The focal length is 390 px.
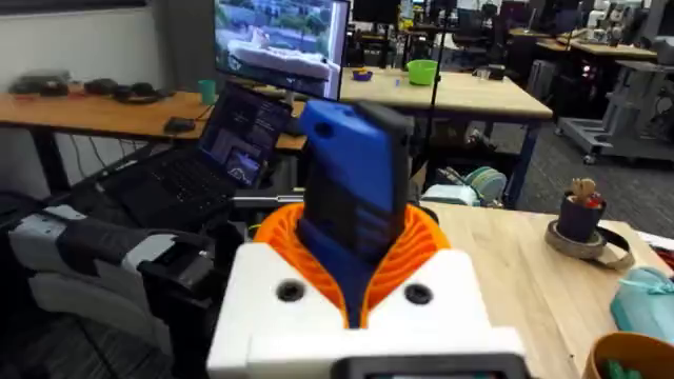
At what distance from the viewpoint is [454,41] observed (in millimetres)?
6517

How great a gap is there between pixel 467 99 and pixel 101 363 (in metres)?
2.17

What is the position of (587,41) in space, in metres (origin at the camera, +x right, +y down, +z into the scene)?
(2.839, -1.651, 4.445)

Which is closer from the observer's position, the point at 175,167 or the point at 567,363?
the point at 567,363

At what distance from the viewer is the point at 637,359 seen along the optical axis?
1.434ft

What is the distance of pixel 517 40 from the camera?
5.33m

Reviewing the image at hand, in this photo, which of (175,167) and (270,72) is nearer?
(175,167)

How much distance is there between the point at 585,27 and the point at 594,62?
657 mm

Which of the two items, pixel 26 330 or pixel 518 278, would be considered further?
pixel 26 330

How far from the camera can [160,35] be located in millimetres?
3052

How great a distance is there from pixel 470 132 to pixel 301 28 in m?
1.67

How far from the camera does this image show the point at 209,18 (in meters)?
2.75

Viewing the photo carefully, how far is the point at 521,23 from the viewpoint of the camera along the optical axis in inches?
239.95

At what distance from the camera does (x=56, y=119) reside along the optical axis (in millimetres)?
1565

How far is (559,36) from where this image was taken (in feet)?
17.16

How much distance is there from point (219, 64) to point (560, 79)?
4131 mm

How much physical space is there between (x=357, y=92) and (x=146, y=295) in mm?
1965

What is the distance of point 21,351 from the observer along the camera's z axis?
152.1 cm

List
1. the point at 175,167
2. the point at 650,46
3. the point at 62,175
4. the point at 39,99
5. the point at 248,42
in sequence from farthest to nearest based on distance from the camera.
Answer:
the point at 650,46 → the point at 62,175 → the point at 39,99 → the point at 248,42 → the point at 175,167

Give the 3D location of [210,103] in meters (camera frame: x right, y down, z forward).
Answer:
(-0.633, -0.388, 1.856)

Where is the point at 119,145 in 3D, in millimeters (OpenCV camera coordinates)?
(-1672, -288, 2899)

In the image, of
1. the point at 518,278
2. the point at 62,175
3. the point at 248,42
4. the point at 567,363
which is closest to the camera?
the point at 567,363

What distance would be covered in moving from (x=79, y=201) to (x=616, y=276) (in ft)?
9.00
